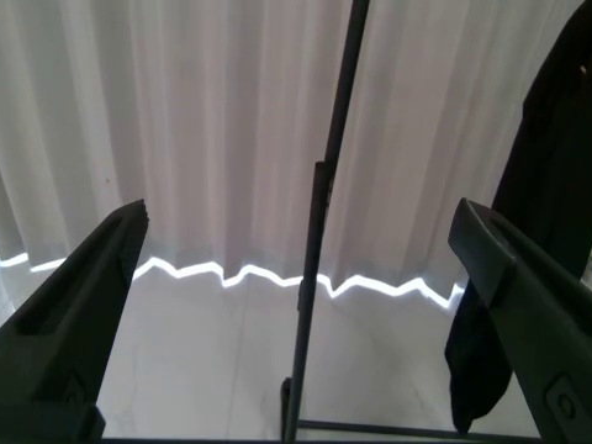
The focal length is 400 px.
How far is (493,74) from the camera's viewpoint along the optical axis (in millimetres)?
1206

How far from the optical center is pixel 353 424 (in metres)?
1.065

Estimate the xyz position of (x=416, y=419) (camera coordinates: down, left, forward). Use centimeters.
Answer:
(53.7, -32.2, 111.2)

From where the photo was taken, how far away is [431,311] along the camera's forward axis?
4.837 feet

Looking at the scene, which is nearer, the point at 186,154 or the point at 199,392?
the point at 199,392

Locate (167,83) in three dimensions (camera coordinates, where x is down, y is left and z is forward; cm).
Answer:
(-41.3, 38.7, 117.2)

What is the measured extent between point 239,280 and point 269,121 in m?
0.588

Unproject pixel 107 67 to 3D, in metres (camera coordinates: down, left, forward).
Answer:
(-0.453, 0.551, 1.133)

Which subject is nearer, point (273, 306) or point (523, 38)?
point (523, 38)

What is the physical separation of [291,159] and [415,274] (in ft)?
2.200

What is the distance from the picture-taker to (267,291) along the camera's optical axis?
1.445 meters

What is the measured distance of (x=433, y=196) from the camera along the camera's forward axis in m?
1.404

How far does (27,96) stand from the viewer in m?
1.157

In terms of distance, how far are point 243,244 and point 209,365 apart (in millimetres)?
463

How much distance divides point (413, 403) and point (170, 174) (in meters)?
1.019

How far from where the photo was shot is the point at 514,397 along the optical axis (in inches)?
47.33

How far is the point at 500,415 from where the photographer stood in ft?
3.768

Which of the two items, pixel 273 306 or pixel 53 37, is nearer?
pixel 53 37

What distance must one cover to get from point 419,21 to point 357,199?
1.836ft

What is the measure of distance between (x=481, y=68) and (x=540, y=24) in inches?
6.76

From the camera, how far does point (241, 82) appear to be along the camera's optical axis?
1183 mm
